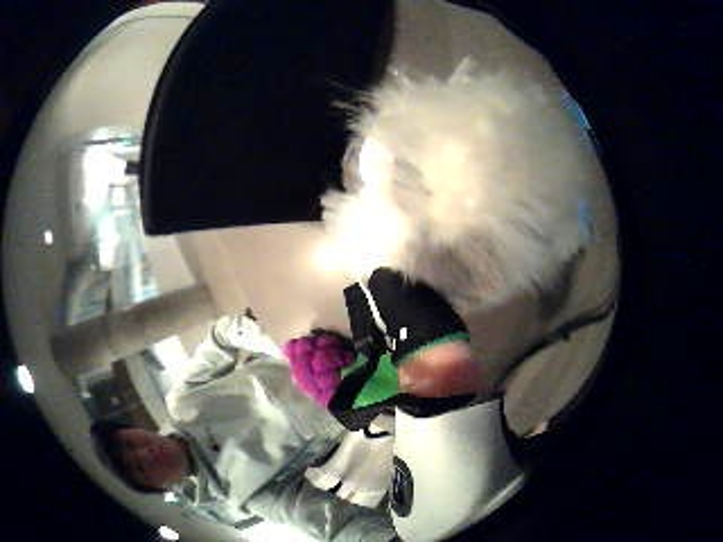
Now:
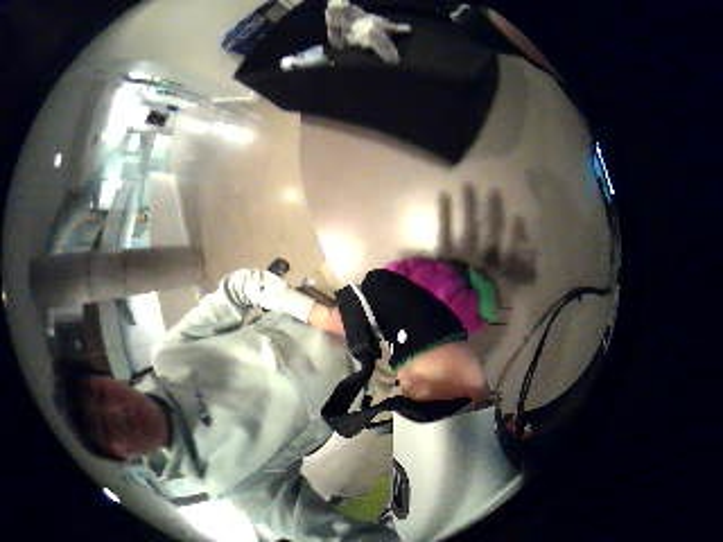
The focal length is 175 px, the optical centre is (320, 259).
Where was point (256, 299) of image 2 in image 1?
[238, 343]
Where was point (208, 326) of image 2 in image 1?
[206, 372]
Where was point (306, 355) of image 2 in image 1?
[290, 386]
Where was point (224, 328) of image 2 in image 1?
[219, 372]
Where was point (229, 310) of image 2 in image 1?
[220, 355]
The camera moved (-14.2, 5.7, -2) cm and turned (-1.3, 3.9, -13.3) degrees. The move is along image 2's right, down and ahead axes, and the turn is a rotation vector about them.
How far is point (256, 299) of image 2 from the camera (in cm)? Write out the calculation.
Match in image 1: (238, 343)
Lens distortion: too large to triangulate
Depth by eye ~ 42.1 cm
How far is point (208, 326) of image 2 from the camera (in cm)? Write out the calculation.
Match in image 1: (206, 372)
Lens distortion: too large to triangulate
Depth by eye ~ 37.7 cm
